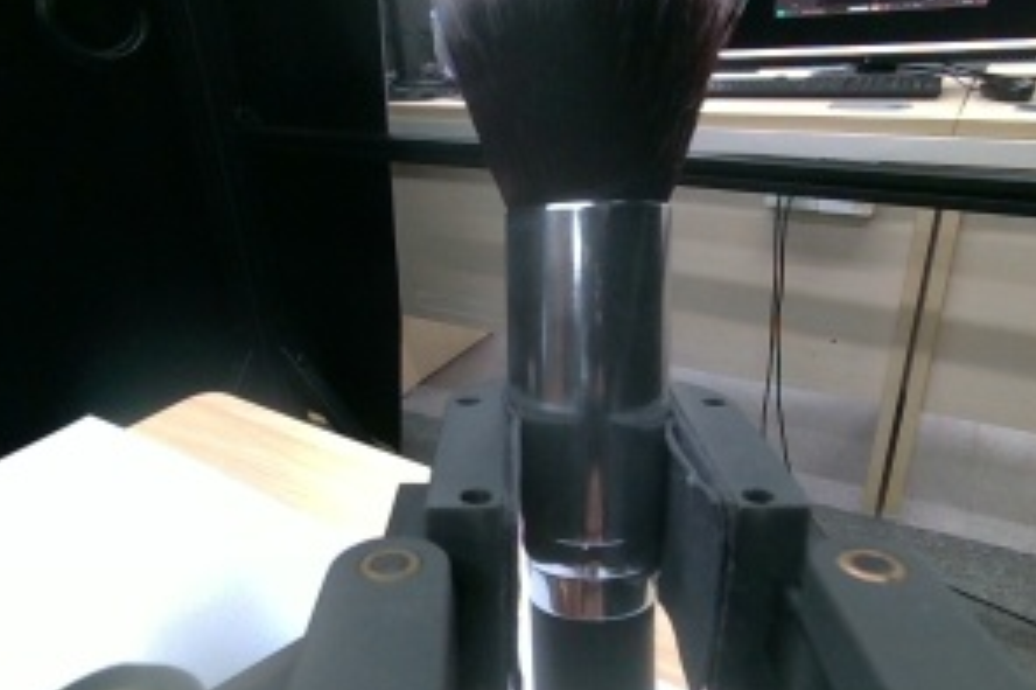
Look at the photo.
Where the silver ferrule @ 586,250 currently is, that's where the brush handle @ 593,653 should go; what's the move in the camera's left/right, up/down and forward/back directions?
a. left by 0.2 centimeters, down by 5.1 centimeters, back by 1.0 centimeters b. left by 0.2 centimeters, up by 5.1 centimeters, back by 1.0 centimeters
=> b
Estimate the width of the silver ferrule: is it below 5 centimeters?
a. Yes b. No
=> a
